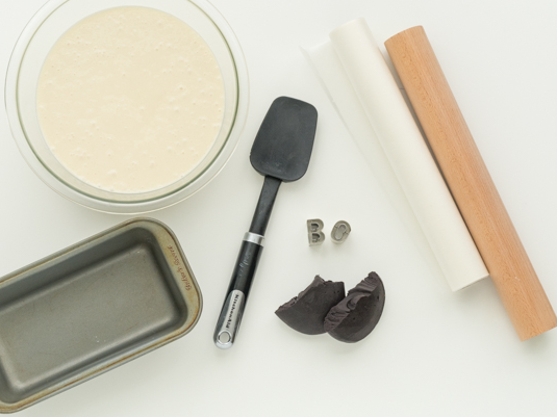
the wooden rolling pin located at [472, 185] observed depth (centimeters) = 78.6
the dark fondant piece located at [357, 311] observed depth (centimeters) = 79.4
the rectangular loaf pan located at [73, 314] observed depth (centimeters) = 81.3
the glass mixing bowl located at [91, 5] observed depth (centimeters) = 79.5
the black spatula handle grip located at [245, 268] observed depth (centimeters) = 79.9
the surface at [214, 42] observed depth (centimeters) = 79.7
